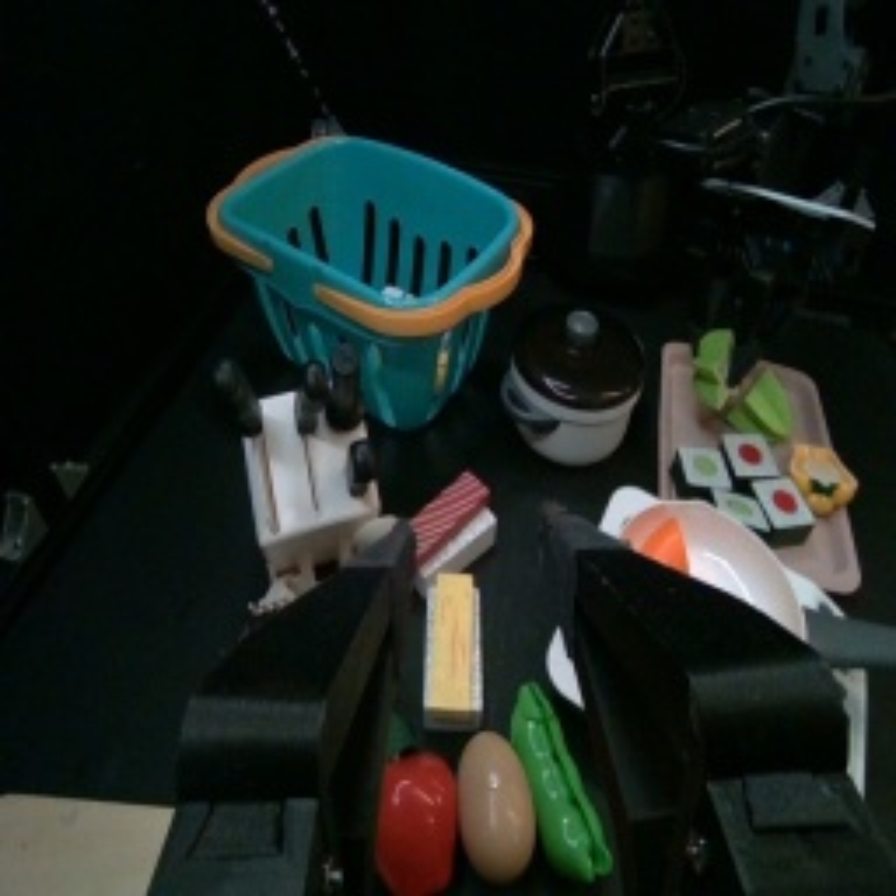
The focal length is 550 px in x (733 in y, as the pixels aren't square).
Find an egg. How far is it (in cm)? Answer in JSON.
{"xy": [498, 806], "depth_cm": 30.4}
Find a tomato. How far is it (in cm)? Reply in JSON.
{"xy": [418, 827], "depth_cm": 29.6}
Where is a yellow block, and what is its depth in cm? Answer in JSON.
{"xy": [453, 649], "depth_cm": 37.8}
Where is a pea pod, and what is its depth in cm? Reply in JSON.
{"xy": [561, 778], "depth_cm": 32.0}
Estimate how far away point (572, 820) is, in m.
0.307
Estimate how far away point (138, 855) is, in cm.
31.5
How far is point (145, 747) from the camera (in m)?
0.365
